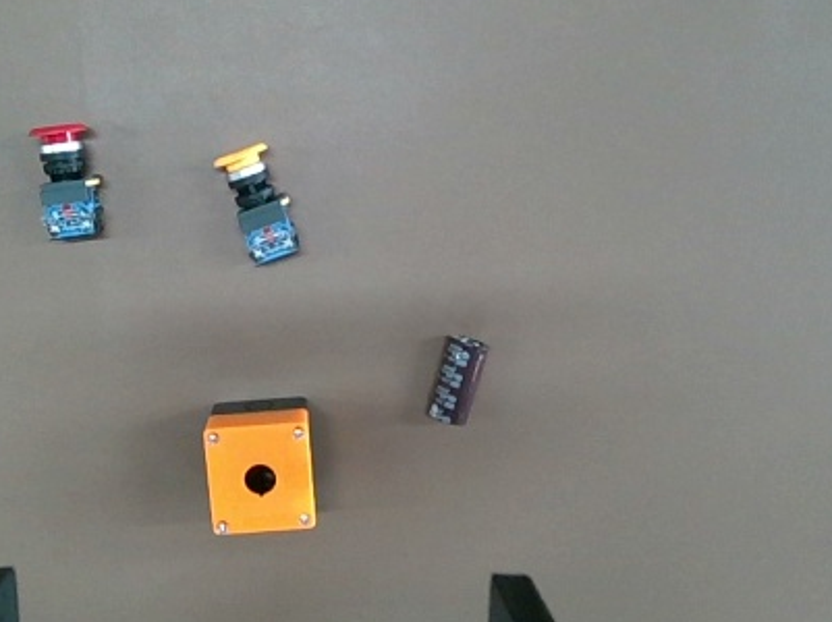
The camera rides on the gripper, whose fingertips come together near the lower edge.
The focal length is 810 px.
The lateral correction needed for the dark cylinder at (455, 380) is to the right.
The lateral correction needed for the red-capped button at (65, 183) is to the left.
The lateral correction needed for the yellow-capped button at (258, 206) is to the left.
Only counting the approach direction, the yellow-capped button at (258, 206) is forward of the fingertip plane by 409 mm.
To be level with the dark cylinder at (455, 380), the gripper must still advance 417 mm.
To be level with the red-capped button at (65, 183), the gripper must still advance 402 mm.
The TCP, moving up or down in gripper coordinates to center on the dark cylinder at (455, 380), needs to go 46 mm down.
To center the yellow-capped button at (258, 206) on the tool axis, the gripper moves 24 mm to the left and 80 mm up.
